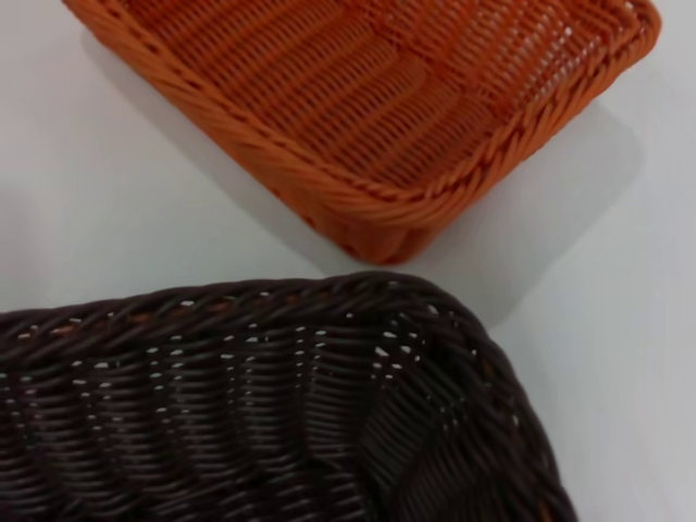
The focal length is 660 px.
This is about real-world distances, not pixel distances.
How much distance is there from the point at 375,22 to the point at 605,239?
19.1 cm

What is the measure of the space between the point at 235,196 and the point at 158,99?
0.260 ft

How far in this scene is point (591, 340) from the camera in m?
0.32

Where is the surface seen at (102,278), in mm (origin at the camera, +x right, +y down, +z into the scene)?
(-118, 8, 309)

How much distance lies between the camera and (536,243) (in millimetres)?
349

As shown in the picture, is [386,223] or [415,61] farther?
[415,61]

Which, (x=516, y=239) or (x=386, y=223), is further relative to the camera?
(x=516, y=239)

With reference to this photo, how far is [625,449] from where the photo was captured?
11.62 inches

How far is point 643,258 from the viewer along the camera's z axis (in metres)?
0.35

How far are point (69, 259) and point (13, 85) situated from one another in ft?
0.39

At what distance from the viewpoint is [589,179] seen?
0.38 m

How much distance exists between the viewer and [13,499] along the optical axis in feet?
0.76

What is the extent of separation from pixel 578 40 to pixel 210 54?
0.667 feet

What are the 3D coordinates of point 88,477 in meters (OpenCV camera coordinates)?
(-0.094, 0.076, 0.234)

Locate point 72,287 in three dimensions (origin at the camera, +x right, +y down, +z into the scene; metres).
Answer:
(-0.130, 0.012, 0.306)

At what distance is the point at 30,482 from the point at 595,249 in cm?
28.1

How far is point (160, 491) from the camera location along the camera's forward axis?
246 millimetres

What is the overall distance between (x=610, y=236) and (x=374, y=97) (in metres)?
0.15

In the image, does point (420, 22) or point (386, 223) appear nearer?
point (386, 223)

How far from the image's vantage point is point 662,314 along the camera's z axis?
334mm

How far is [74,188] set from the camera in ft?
1.09
